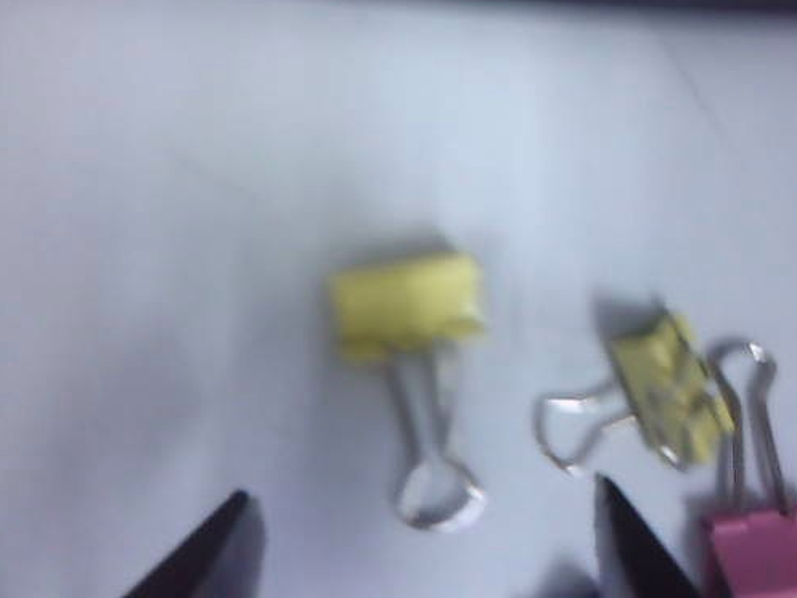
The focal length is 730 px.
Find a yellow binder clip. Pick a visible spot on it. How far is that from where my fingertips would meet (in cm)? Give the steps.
Where the fingertips would meet: pixel (426, 506), depth ≈ 9.5 cm
Yellow binder clip: pixel (407, 309), depth ≈ 12.4 cm
Ahead = object depth − fingertip depth = 12.4 − 9.5 = 2.9 cm
Right of the fingertips ≈ -0.6 cm
Down from the fingertips ≈ -2.2 cm
Distance = √(ahead² + right² + down²) = √(2.9² + (-0.6)² + (-2.2)²) = 3.7 cm
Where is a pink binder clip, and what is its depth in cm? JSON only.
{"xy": [775, 553], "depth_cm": 13.8}
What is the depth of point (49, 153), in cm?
11.9
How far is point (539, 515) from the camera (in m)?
0.132
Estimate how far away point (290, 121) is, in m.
0.130
